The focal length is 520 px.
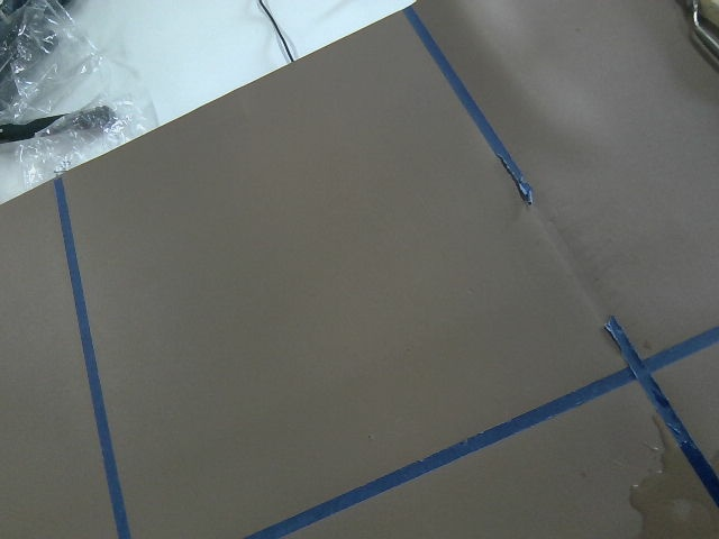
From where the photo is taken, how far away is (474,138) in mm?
458

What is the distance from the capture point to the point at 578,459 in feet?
1.176

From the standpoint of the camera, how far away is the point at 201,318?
453mm

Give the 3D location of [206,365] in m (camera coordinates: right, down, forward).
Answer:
(-0.129, 0.078, 0.438)

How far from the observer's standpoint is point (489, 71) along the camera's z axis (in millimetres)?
478

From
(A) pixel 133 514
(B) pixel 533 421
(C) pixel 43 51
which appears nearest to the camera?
(B) pixel 533 421

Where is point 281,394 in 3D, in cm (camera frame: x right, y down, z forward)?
(-6.3, 9.7, 41.6)

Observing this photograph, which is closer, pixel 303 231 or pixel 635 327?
pixel 635 327

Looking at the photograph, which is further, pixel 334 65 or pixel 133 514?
pixel 334 65

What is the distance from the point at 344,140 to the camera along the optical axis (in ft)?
1.589

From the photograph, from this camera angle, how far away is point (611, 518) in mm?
343

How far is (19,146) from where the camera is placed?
0.680 metres

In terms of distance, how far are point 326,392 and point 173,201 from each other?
24.0cm

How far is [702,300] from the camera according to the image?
37.6 centimetres

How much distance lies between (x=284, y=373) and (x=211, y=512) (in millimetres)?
116

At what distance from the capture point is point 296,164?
0.486m

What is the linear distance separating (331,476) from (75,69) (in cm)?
64.2

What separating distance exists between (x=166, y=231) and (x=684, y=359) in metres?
0.439

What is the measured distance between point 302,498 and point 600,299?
0.267m

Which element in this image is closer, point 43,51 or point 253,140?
point 253,140

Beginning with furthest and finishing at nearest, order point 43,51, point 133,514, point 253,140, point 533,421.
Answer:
point 43,51 > point 253,140 > point 133,514 > point 533,421

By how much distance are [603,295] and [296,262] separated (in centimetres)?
24.7

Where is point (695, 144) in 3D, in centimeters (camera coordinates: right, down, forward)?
(26.9, -10.3, 41.6)
